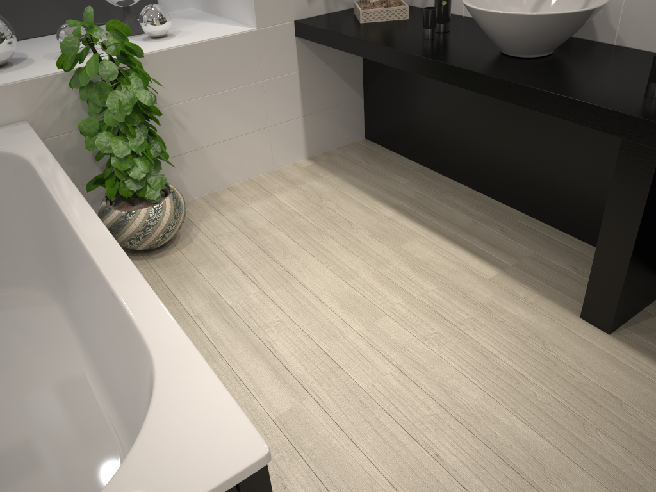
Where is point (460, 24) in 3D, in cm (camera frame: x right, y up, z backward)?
(67, 102, -286)

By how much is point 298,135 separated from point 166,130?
2.77ft

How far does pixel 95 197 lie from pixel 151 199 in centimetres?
45

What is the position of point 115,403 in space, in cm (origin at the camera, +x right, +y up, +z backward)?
(-71, -59, -189)

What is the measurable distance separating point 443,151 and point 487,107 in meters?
0.44

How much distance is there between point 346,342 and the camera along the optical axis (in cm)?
220

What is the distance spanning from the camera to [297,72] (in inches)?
130

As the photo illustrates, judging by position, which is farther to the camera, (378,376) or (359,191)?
(359,191)

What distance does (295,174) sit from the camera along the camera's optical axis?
3.43 metres

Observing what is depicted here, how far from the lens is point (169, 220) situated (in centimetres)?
269

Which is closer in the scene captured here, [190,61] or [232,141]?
[190,61]

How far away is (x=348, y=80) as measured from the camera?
140 inches

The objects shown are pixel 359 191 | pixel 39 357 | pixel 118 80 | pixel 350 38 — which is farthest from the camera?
pixel 359 191

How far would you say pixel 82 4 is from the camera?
325 centimetres

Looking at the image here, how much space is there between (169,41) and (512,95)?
1.77m

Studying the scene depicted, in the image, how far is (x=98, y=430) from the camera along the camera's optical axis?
186 centimetres

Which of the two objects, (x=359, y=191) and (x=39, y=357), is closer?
(x=39, y=357)

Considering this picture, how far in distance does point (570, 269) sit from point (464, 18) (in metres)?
1.40

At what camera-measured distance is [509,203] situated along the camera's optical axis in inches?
116

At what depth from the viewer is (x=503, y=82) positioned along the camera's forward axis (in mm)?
2129

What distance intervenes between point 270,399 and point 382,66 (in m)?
2.19

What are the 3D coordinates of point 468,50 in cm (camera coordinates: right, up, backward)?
(61, 77, -247)

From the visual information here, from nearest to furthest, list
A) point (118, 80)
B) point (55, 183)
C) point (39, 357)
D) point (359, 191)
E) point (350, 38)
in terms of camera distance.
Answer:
1. point (55, 183)
2. point (39, 357)
3. point (118, 80)
4. point (350, 38)
5. point (359, 191)
